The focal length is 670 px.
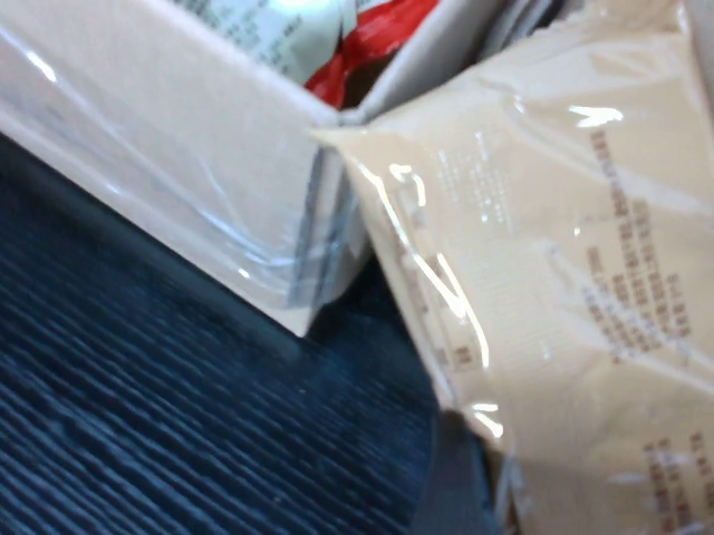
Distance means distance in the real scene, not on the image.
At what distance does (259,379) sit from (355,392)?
39 millimetres

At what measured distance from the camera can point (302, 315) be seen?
253mm

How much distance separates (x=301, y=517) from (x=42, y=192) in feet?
0.548

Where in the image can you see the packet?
(558,256)

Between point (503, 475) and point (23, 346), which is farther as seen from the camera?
point (23, 346)

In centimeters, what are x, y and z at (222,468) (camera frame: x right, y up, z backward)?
(-5.0, -7.0, -25.6)

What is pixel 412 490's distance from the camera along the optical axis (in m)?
0.264

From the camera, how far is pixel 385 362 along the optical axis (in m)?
0.279

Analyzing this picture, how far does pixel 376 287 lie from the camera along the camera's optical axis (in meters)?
0.288

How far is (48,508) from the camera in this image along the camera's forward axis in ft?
0.798

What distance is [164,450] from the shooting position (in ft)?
0.838

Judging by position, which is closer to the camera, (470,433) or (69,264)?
(470,433)

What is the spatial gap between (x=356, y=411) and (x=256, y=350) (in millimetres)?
47

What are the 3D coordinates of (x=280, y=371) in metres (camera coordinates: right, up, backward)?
(-0.030, -0.036, -0.271)

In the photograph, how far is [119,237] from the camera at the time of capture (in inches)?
10.97

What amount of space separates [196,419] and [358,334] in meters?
0.072

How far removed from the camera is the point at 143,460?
253 mm
